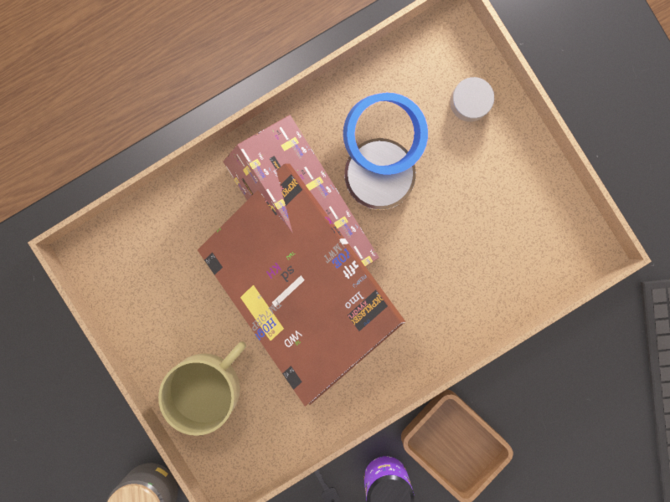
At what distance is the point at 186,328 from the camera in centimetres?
151.8

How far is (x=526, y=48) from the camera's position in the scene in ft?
4.99

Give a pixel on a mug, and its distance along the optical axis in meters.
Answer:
[200,392], 1.514 meters

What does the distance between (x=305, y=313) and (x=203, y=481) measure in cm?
26.5

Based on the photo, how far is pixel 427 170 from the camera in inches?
59.75

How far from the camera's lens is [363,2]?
7.500ft

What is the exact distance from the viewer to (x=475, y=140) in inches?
59.75

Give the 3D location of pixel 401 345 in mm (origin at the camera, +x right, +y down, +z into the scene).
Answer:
(81, 115, 1518)

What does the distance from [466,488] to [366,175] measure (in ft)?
1.31

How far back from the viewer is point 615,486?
152.1 centimetres

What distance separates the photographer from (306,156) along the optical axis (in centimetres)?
144.4

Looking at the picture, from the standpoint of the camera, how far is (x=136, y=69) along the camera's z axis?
228.6 centimetres

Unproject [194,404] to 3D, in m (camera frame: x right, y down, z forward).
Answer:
(-0.170, 0.186, 1.514)

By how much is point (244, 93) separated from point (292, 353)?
32.9 cm

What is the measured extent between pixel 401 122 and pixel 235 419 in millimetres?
413
